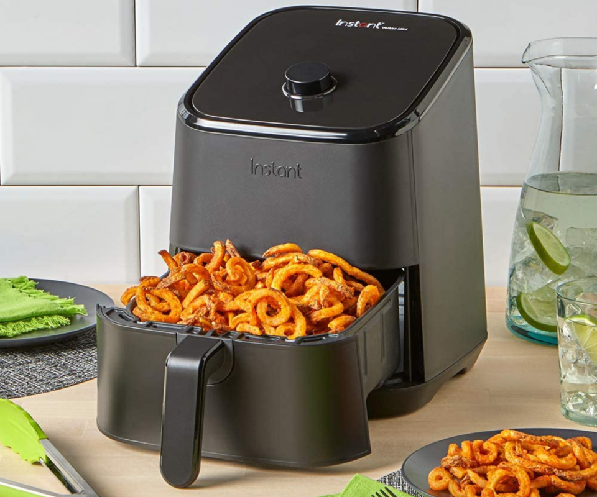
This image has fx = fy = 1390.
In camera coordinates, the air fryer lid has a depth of 1.0 m.
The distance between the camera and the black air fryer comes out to 0.9 m.
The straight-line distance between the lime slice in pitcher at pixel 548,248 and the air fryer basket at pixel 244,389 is 0.3 m.
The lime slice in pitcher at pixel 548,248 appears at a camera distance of 1.1 m.
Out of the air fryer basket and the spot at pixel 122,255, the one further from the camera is the spot at pixel 122,255.
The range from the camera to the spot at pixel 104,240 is 1.4 m.
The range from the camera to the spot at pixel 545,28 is 1.3 m.
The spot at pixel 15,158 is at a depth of 1.4 m.
